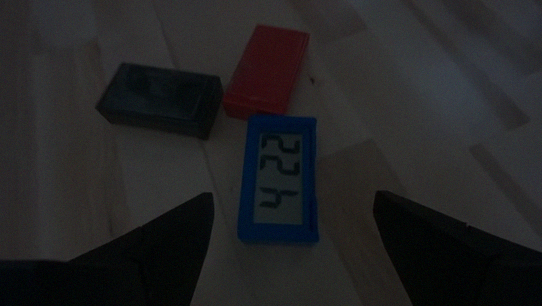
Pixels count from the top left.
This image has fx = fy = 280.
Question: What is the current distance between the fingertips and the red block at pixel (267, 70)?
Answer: 8.5 cm.

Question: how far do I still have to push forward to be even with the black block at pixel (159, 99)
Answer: 5.5 cm.

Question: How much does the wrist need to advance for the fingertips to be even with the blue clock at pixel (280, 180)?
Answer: 2.3 cm.

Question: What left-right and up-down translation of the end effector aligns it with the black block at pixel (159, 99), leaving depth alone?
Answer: Left by 7.2 cm, up by 3.3 cm.

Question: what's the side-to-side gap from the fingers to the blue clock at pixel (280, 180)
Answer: Left by 0.7 cm.

